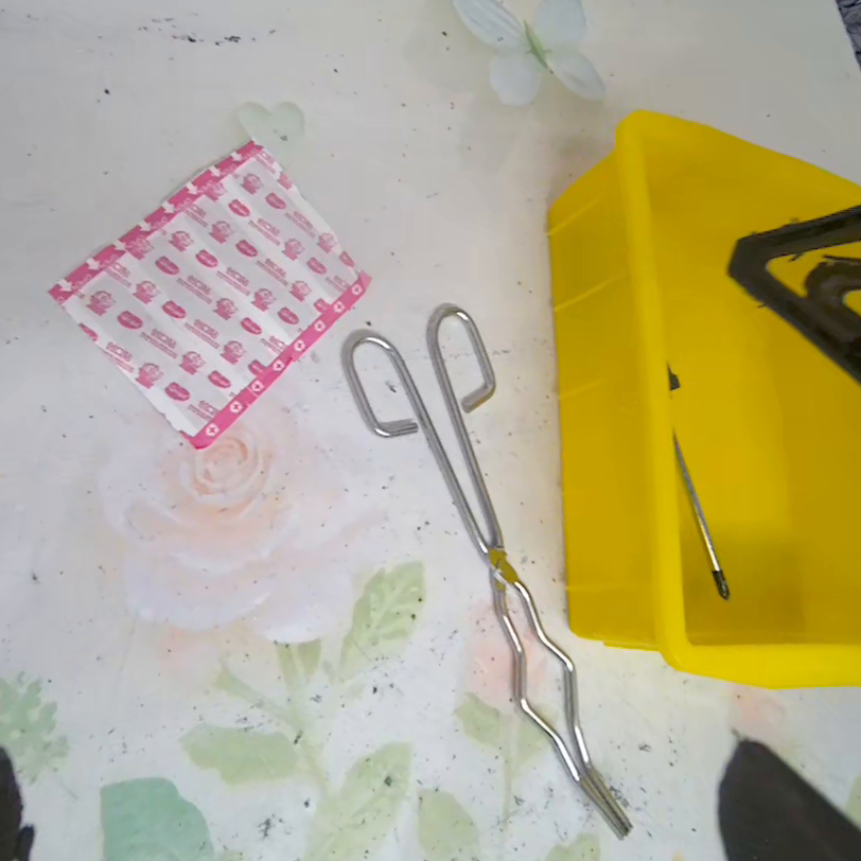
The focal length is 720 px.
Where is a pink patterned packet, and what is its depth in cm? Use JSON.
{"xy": [226, 281], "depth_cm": 31.9}
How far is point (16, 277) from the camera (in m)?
0.28
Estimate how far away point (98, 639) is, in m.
0.27
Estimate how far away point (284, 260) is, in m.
0.33
